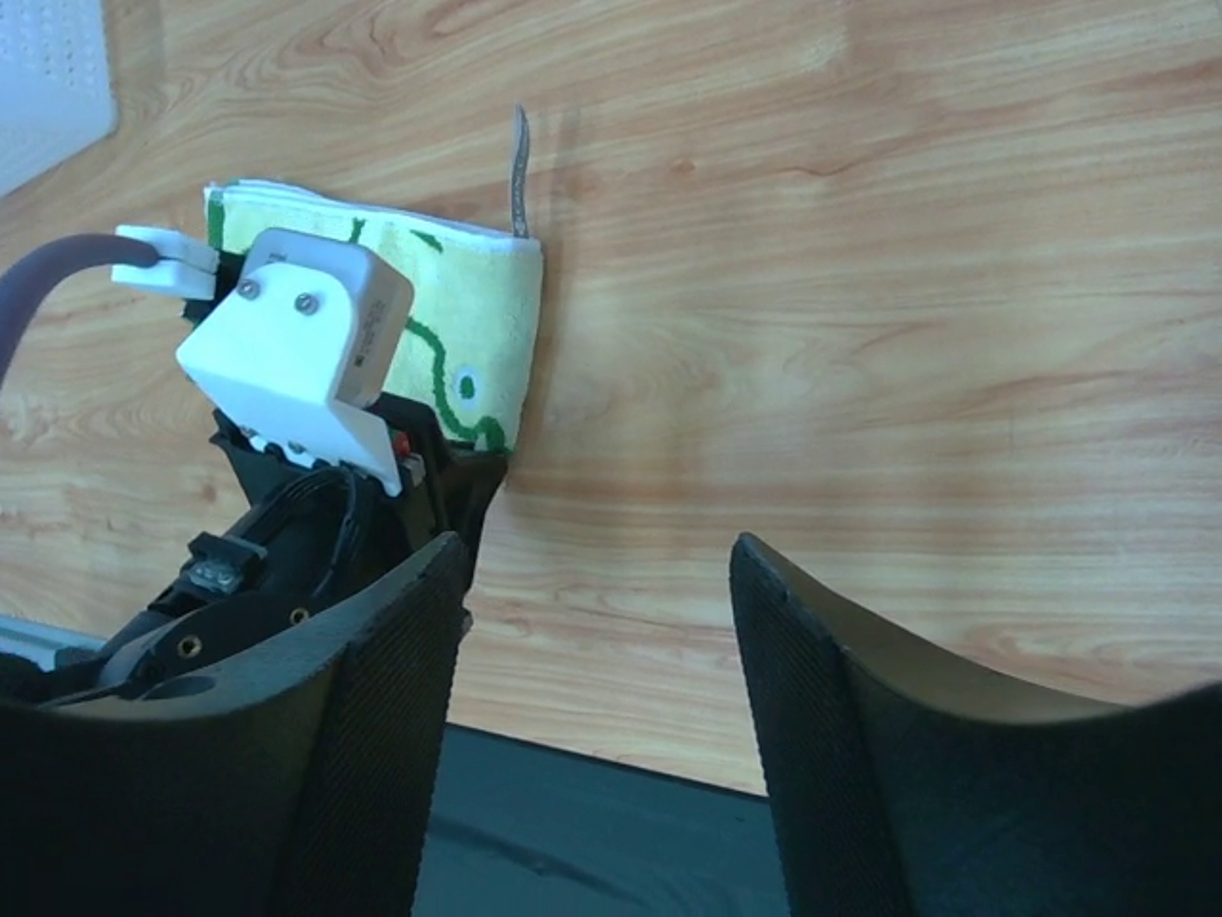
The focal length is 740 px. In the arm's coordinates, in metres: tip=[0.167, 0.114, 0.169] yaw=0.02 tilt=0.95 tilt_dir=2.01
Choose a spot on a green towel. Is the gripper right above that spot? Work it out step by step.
Green towel: at (464, 352)
Where the gripper would land: (807, 498)
Offset right in the image: about -0.154 m
Offset up in the image: about 0.063 m
Image right, in the arm's axes = (cos(yaw), sin(yaw)) = (cos(0.02), sin(0.02)) = (1.000, 0.020)
Image up, in the arm's axes = (-sin(yaw), cos(yaw)) = (-0.020, 1.000)
Move = offset right * image right + offset up * image up = -0.154 * (1.000, 0.020) + 0.063 * (-0.020, 1.000) = (-0.155, 0.060) m
Target = tip + move = (0.167, 0.114) + (-0.155, 0.060) = (0.012, 0.174) m
Distance to move = sqrt((-0.155)^2 + 0.060^2) = 0.166 m
Lined up (within 0.02 m)? 0.166 >= 0.02, so no
